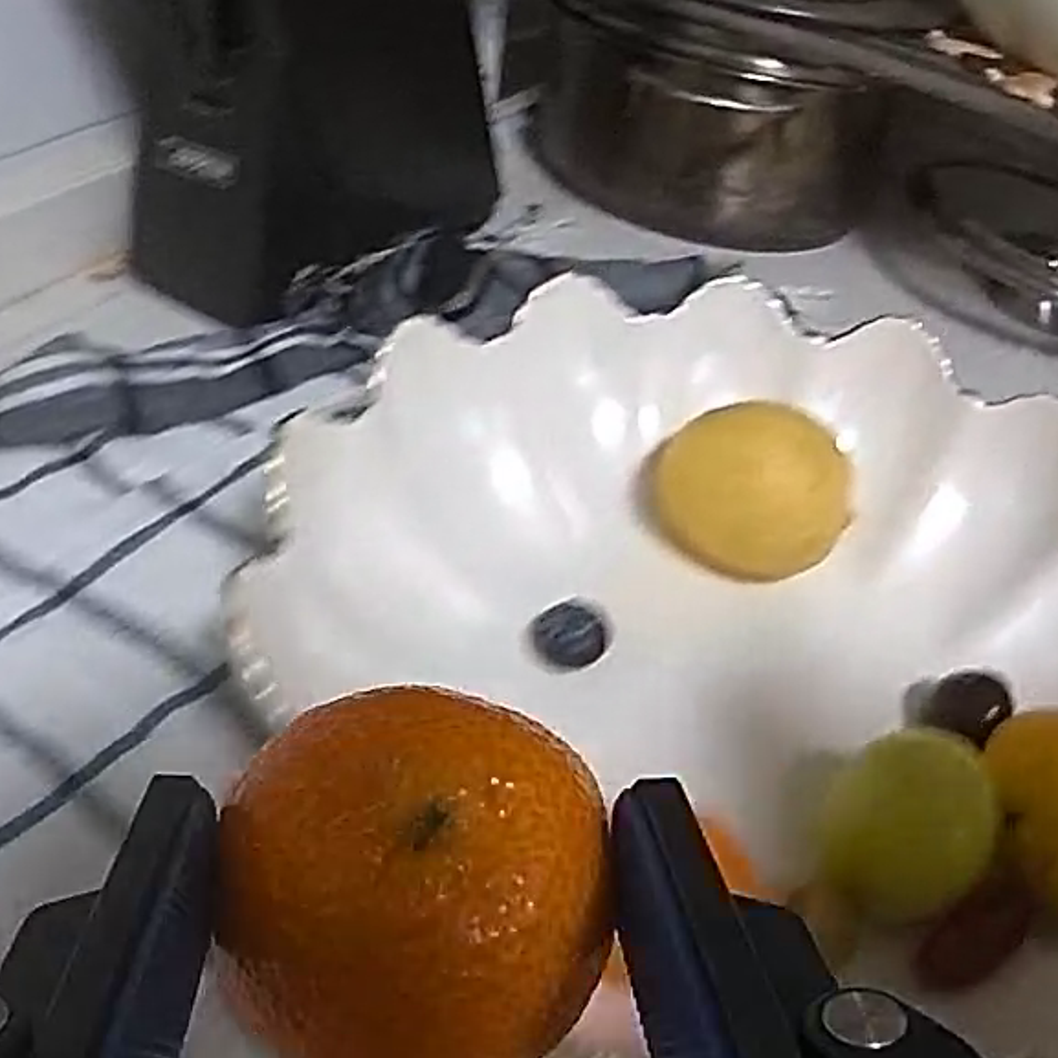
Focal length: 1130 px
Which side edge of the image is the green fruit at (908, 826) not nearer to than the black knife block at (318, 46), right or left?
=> left
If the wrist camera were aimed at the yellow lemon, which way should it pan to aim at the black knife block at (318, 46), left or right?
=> left
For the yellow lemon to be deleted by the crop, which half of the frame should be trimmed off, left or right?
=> right
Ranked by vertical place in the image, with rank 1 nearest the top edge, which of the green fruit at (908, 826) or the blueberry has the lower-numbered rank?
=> the blueberry
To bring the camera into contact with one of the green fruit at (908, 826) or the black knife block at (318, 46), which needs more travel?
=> the black knife block
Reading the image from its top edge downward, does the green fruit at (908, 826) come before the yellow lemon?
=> no
